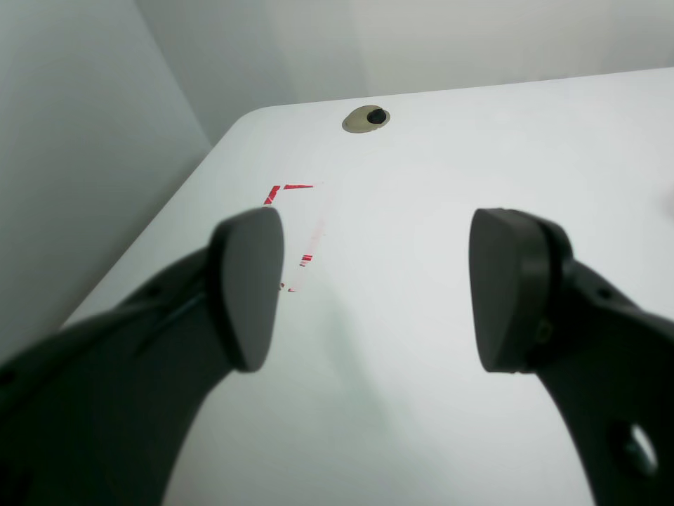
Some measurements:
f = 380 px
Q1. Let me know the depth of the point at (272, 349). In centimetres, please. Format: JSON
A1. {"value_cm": 30.9}

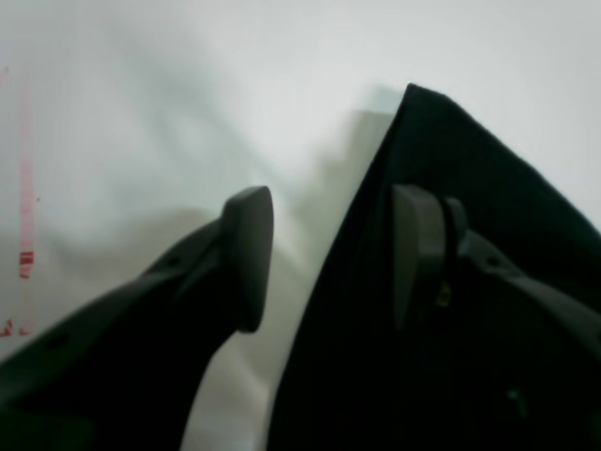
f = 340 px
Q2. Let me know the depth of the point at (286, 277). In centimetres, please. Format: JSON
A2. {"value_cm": 14.9}

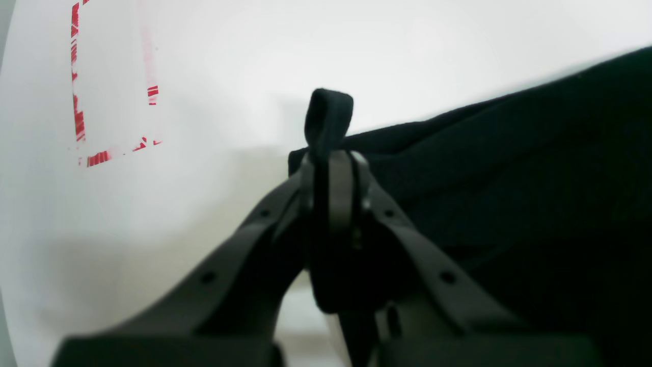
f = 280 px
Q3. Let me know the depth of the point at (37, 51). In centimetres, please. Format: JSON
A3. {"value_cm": 25.2}

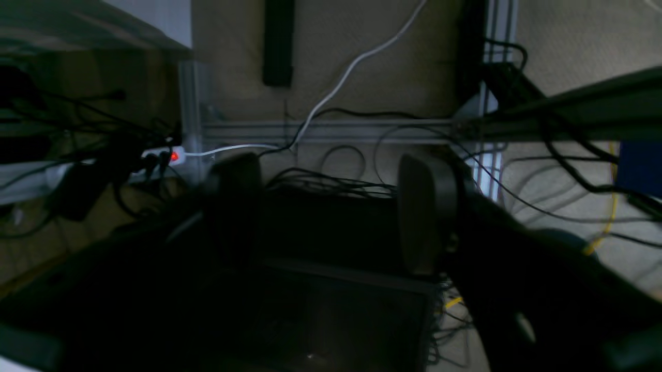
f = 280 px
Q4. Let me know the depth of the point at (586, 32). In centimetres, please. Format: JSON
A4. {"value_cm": 69.3}

